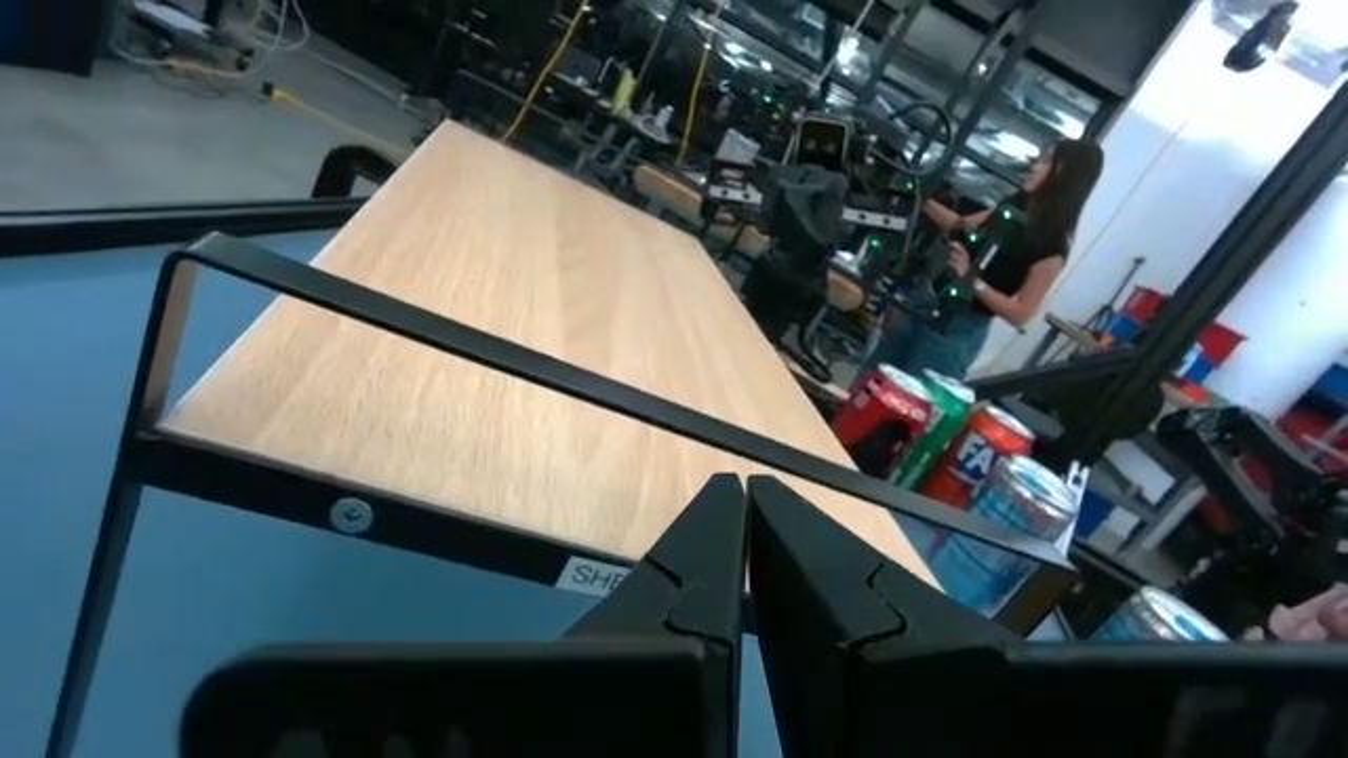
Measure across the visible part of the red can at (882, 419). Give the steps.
Actual size ~ 6.7 cm
Edges: (851, 392), (910, 443)
Size in the image = sqrt((910 - 851)**2 + (443 - 392)**2) = 78 px
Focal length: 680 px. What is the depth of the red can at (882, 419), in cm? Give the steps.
Depth = focal length * actual size / size in the image = 680 * 6.7 / 78 = 58.4 cm
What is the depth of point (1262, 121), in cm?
393.6
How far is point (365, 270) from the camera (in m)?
0.204
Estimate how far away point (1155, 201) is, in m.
4.164
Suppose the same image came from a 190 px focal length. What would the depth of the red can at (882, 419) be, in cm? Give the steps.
Depth = focal length * actual size / size in the image = 190 * 6.7 / 78 = 16.3 cm
